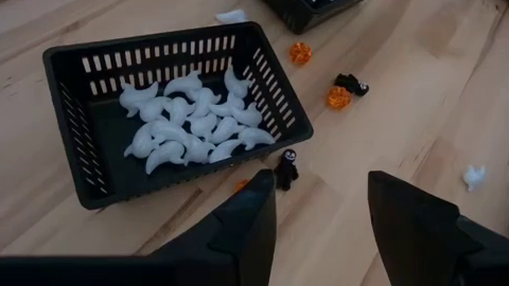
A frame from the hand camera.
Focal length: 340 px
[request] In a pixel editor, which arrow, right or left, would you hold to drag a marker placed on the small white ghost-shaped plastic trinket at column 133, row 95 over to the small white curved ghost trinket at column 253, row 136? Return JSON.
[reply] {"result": "right"}
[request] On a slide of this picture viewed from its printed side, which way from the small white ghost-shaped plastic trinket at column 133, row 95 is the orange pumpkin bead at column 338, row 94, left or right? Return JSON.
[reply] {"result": "right"}
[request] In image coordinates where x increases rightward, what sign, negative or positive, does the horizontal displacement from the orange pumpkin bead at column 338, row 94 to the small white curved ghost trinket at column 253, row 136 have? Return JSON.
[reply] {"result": "negative"}
